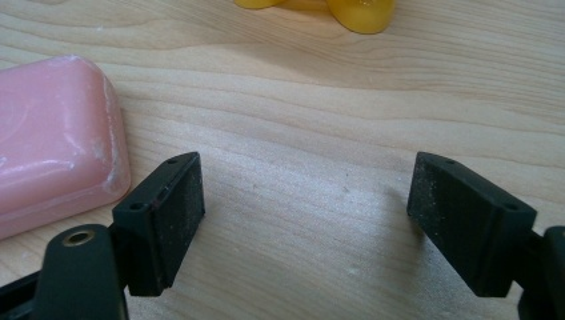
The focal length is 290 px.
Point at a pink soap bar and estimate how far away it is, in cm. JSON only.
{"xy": [63, 151], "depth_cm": 8.5}
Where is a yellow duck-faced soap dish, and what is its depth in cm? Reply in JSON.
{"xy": [364, 16], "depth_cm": 14.1}
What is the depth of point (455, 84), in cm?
13.1
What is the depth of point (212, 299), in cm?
9.0
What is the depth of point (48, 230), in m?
0.100
